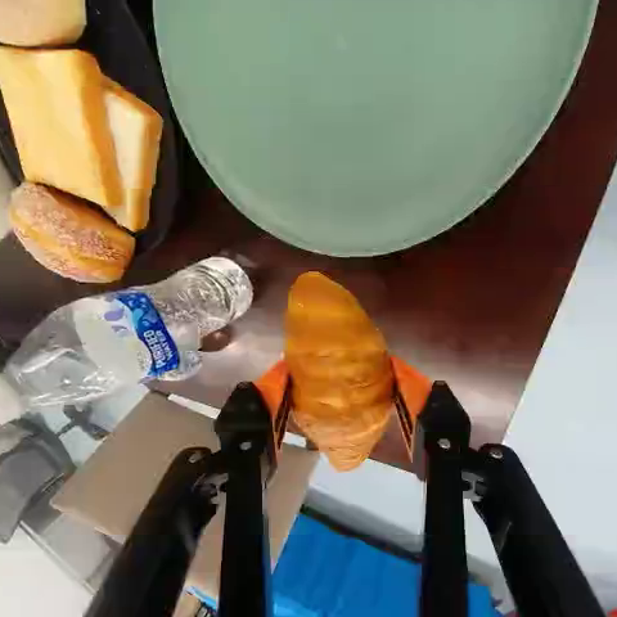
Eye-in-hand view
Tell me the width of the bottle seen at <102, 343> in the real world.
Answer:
6.4 centimetres
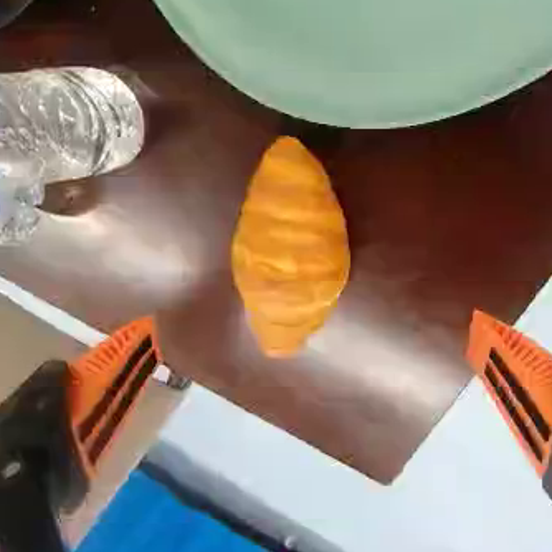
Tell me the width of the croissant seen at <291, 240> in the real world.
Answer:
6.4 centimetres
